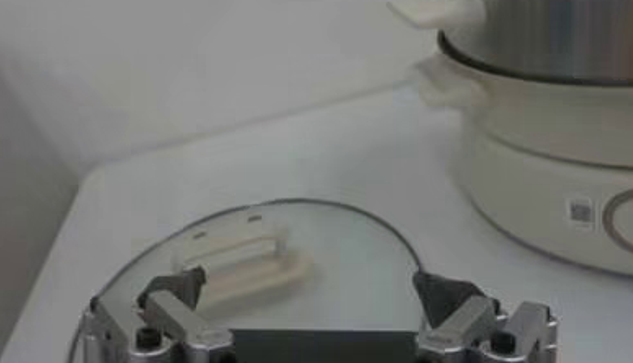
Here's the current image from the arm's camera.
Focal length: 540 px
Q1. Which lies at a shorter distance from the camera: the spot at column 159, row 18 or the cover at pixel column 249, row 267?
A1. the cover at pixel column 249, row 267

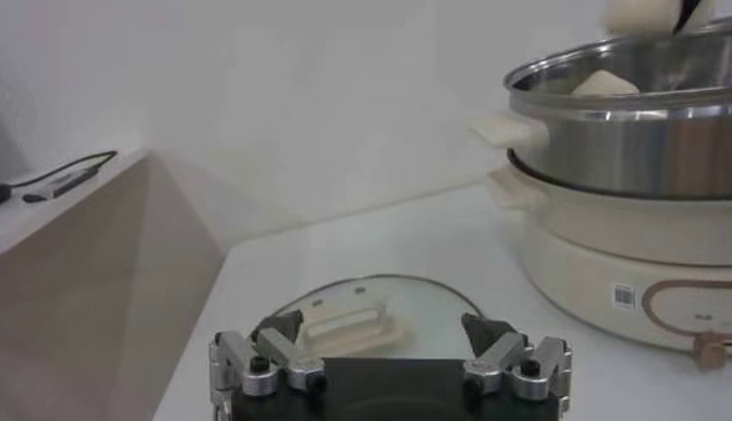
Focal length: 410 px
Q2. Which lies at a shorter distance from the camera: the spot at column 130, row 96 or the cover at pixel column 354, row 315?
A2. the cover at pixel column 354, row 315

